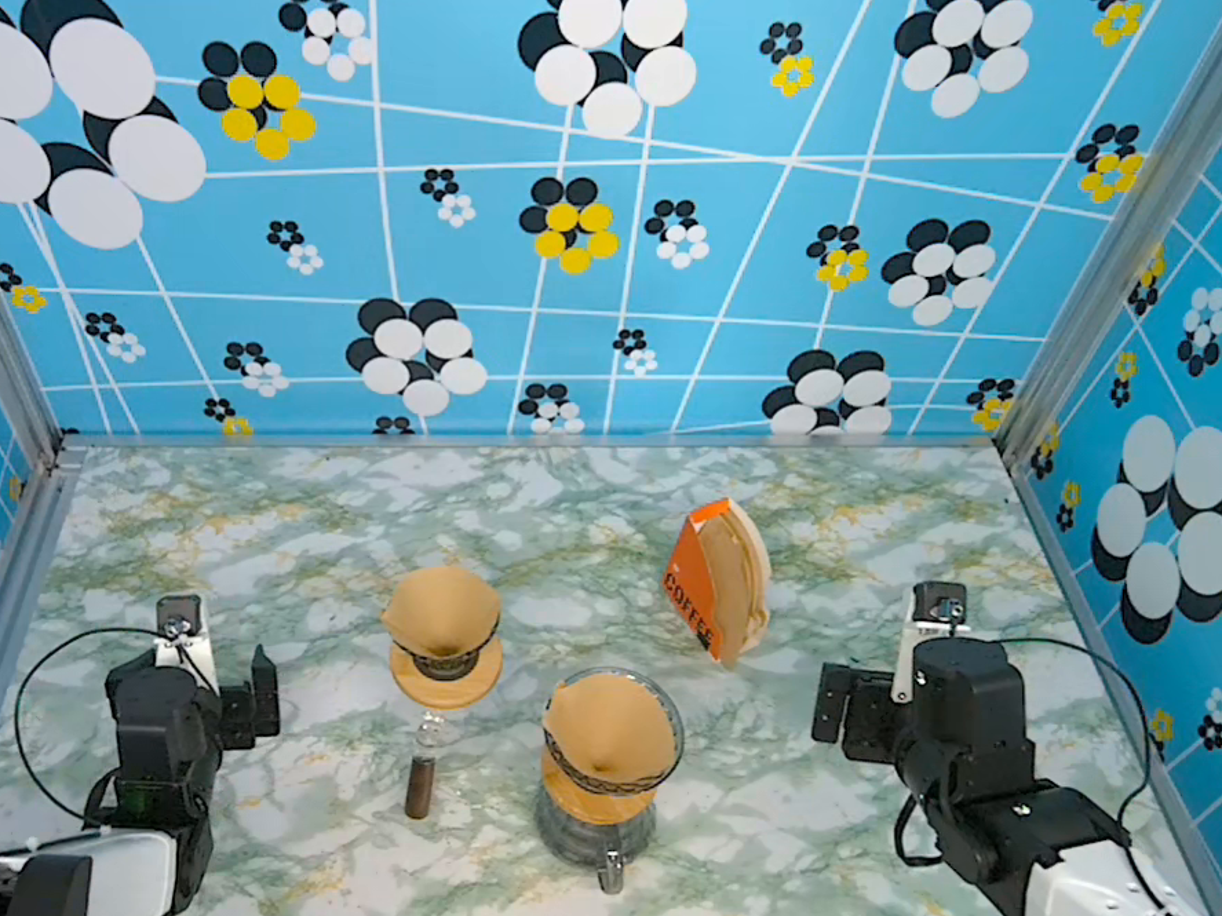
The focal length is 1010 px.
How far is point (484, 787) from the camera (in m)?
0.95
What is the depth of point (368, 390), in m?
1.23
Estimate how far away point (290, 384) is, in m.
1.22
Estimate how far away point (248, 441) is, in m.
1.27
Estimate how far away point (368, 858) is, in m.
0.91
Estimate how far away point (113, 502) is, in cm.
117.8
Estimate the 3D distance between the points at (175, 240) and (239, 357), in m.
0.16
